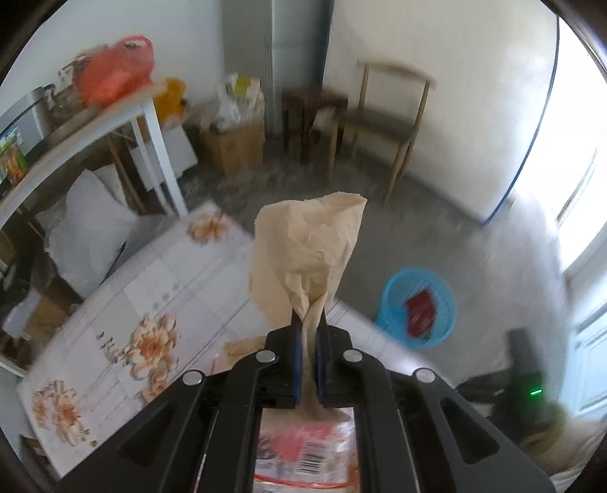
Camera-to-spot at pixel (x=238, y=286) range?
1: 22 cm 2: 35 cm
2
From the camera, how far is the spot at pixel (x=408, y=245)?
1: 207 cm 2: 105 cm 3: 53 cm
2
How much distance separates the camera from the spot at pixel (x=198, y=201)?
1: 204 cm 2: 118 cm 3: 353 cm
2
